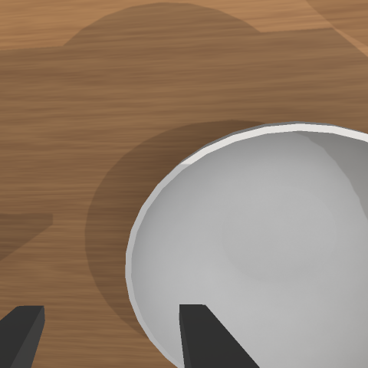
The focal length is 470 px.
distance from the bowl near column 302, row 249 to the surface at column 52, row 321 is roughly 17 centimeters
Out of the surface at column 215, row 103 and the surface at column 290, row 298, the one further from the camera is the surface at column 290, row 298.
Measured point to point, the surface at column 366, row 202 and the surface at column 258, row 93 are 8 centimeters apart.
The direct distance between the surface at column 306, row 200 and the surface at column 215, row 103 works out to 7 centimeters.
The distance from the camera to the surface at column 43, row 185 is 27 centimeters.
Relative to the camera, the bowl near column 302, row 249 sits at a depth of 27 centimeters.
From the lens, the surface at column 366, row 202 is about 25 centimeters away.
From where the picture was taken, the surface at column 52, row 321 is about 31 centimeters away.
